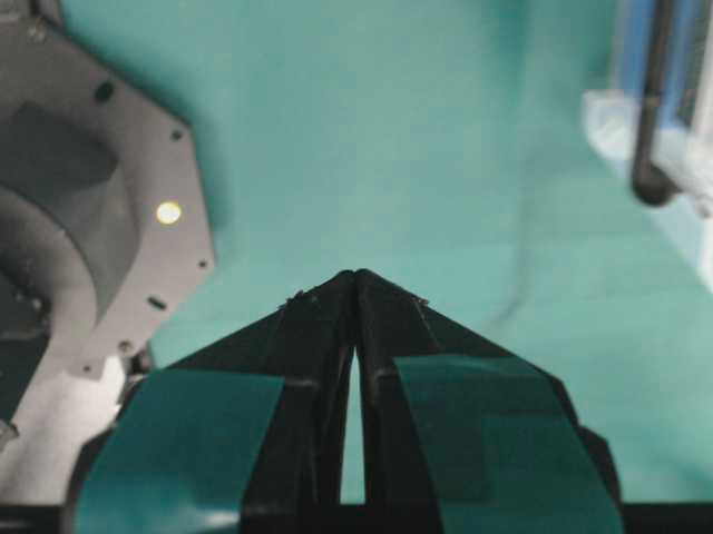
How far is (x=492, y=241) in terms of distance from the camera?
430 mm

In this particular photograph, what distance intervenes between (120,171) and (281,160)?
87mm

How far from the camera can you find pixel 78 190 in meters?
0.363

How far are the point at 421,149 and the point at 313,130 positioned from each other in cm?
6.1

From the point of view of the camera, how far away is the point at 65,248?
0.331 metres

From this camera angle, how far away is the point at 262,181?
0.403 m

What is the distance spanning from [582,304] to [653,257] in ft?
0.171

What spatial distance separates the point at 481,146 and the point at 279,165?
0.114 meters

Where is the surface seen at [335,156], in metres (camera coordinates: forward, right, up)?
(0.396, -0.005, 0.059)

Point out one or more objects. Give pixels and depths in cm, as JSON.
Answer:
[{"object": "grey base plate", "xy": [100, 199], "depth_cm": 37.5}]

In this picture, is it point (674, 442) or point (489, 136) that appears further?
point (489, 136)

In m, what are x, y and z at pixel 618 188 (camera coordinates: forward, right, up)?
(0.415, 0.161, 0.043)

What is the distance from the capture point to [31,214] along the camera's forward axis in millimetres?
324

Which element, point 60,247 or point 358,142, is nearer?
point 60,247

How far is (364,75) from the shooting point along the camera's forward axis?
0.373 meters

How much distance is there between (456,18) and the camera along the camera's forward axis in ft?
1.182

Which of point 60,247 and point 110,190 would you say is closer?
point 60,247

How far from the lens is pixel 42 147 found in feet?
1.203
